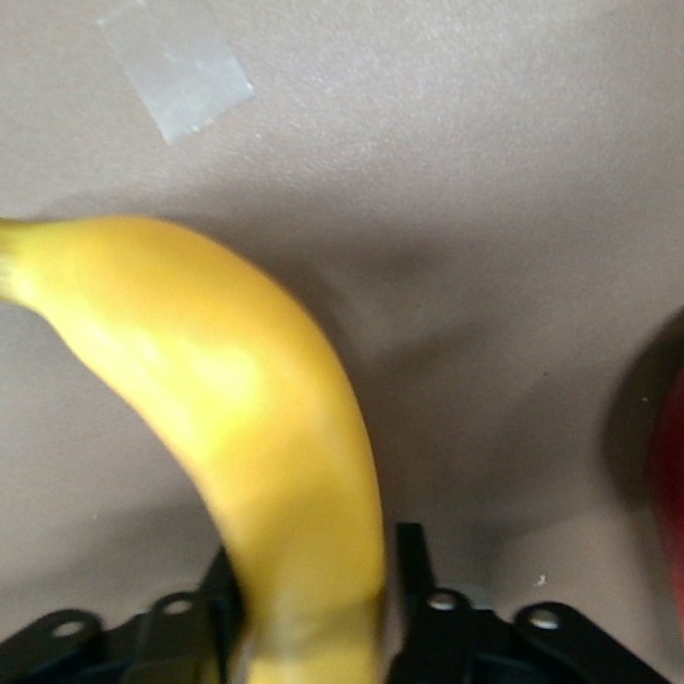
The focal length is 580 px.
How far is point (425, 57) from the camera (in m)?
0.132
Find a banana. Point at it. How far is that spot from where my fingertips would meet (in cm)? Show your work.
Where the fingertips would meet: at (327, 556), depth ≈ 16.4 cm
Banana: at (228, 368), depth ≈ 11.3 cm
Forward = object depth - fingertip depth = 11.3 - 16.4 = -5.1 cm
Right of the fingertips ≈ -1.6 cm
Down from the fingertips ≈ -5.6 cm
Distance = √(forward² + right² + down²) = √((-5.1)² + (-1.6)² + (-5.6)²) = 7.7 cm
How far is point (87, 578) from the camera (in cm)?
16.4
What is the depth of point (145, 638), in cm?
10.5
